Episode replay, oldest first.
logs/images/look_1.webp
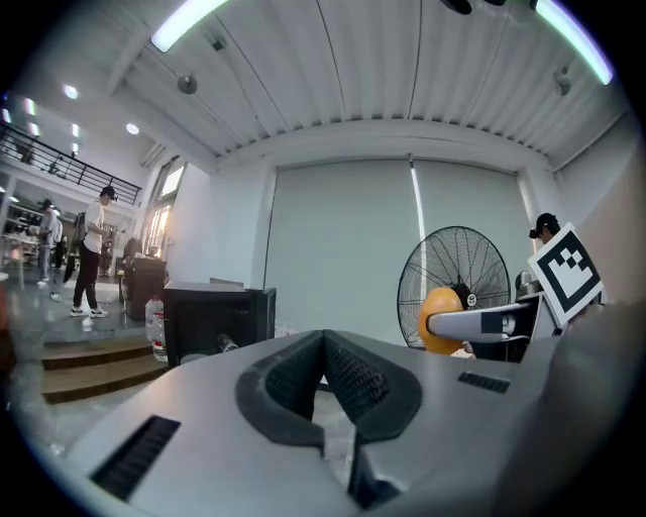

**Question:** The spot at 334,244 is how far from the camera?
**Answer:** I'd say 5.7 feet.

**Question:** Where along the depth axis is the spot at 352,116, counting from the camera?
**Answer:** About 5.0 feet.

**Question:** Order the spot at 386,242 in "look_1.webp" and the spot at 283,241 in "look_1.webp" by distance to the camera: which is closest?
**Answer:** The nearer one is the spot at 386,242 in "look_1.webp".

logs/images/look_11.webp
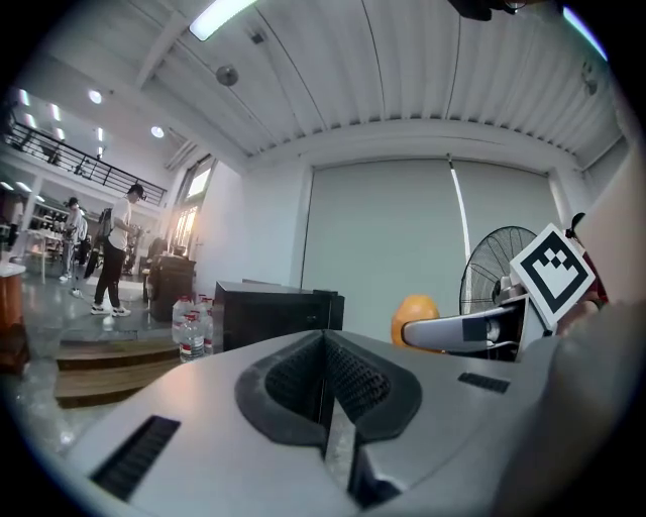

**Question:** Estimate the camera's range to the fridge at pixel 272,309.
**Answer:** I'd say 1.5 feet.

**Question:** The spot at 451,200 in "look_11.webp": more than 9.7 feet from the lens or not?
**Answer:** no

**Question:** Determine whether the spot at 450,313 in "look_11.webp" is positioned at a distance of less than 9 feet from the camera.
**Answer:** yes

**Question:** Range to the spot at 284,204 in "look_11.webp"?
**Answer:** 6.2 feet.

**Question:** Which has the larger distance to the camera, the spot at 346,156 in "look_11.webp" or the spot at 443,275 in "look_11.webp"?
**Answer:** the spot at 346,156 in "look_11.webp"

